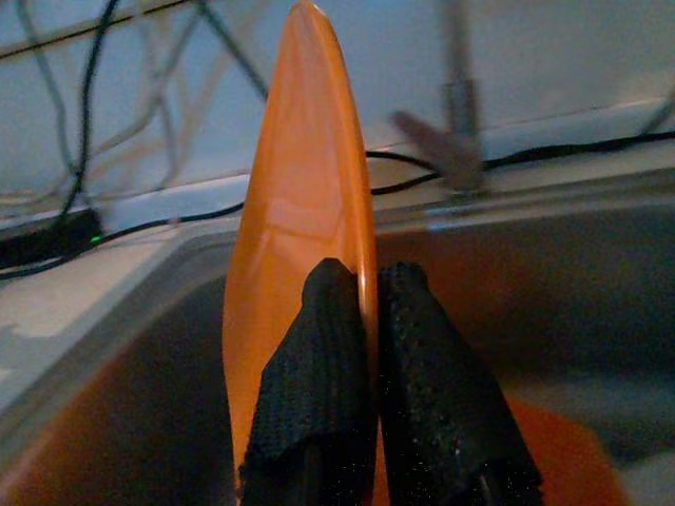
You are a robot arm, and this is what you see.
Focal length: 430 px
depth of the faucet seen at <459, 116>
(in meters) 0.333 meters
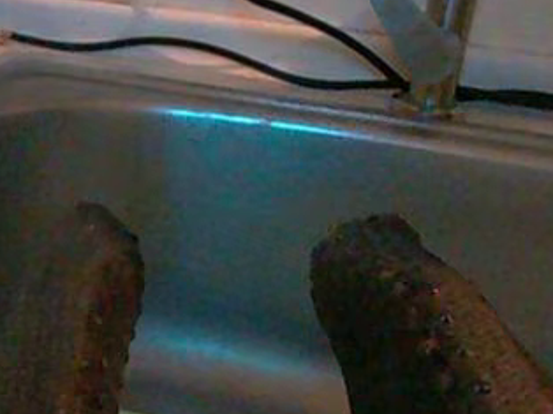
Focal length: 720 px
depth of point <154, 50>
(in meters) 0.499 meters
